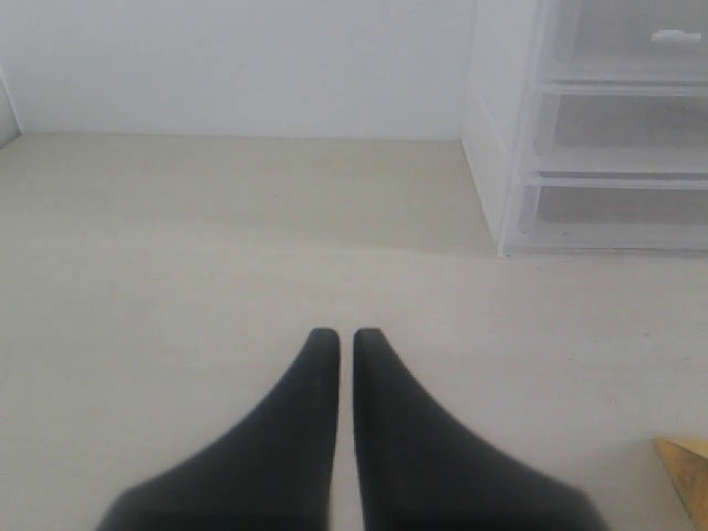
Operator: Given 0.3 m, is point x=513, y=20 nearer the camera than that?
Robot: no
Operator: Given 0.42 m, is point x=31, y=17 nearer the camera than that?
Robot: no
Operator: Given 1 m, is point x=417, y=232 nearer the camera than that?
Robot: yes
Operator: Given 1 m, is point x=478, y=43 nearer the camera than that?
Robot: yes
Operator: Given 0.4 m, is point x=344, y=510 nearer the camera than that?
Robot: yes
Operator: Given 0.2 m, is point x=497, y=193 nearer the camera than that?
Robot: no
